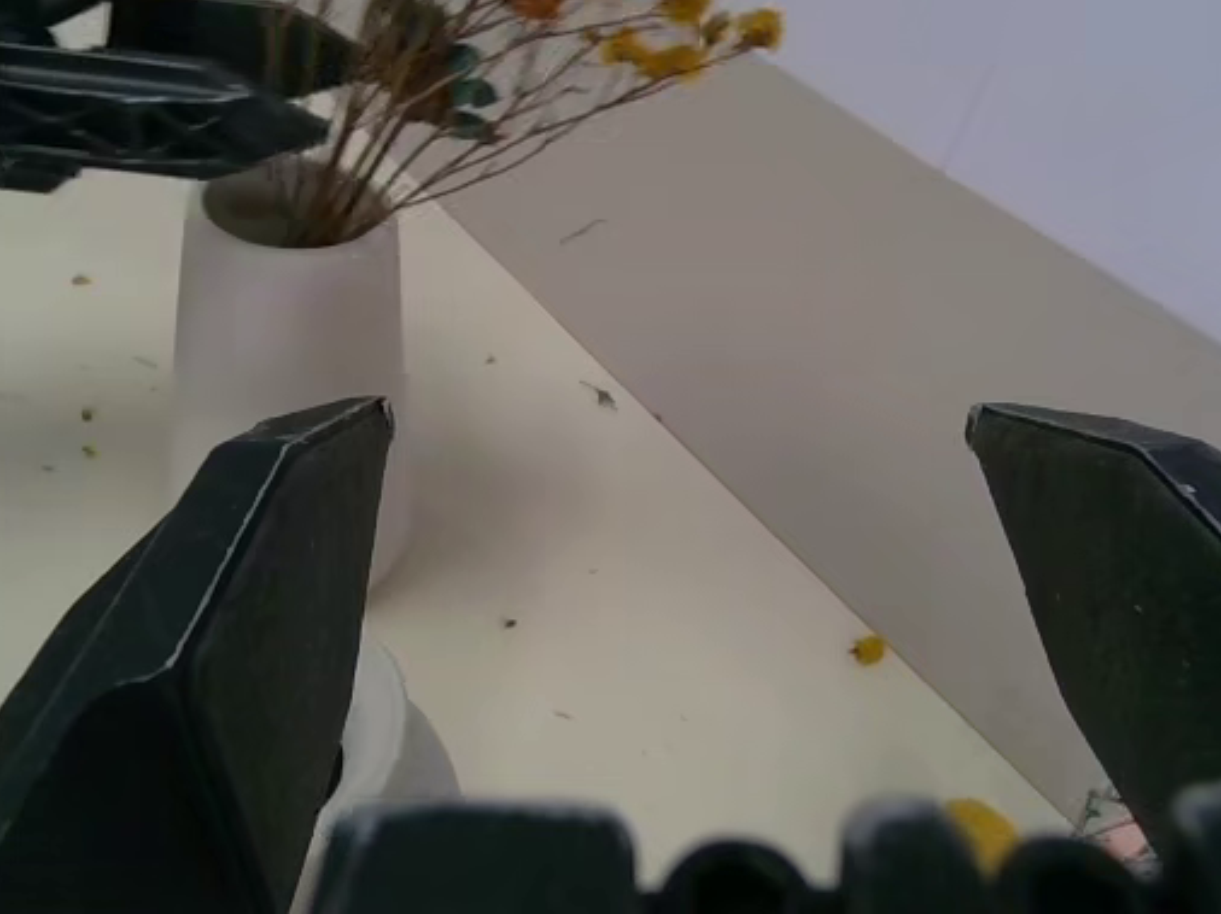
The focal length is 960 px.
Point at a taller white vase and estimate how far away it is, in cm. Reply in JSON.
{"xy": [288, 329], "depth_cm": 26.1}
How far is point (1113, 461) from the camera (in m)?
0.078
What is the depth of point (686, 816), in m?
0.305
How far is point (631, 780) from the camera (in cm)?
31.1
